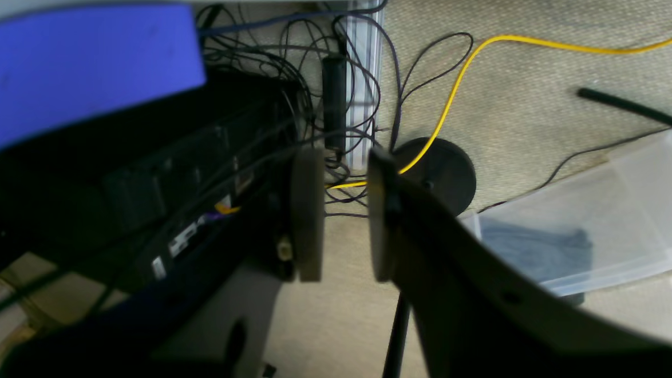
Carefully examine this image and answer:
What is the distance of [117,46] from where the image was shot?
140mm

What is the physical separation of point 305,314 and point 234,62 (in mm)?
877

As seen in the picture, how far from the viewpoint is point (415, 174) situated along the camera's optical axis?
0.70 metres

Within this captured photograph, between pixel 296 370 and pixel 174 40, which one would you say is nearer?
pixel 174 40

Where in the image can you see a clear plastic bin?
(605, 226)

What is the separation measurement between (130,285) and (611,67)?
0.83m

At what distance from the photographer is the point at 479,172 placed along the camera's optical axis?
663mm

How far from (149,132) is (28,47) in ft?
1.24

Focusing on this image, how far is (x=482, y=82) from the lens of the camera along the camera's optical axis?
0.57 metres

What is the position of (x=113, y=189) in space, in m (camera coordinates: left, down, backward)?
(0.261, 0.001, -0.372)

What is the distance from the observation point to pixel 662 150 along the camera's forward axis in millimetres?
491

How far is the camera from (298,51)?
648mm

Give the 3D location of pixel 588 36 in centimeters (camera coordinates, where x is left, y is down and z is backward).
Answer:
(-40.4, -24.4, -48.7)

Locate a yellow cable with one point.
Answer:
(504, 38)

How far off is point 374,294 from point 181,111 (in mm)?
748

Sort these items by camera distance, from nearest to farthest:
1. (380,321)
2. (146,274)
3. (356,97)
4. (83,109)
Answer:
(83,109), (146,274), (356,97), (380,321)

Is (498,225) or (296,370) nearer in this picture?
(498,225)

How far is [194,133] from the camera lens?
467mm

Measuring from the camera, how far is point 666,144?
49.4cm
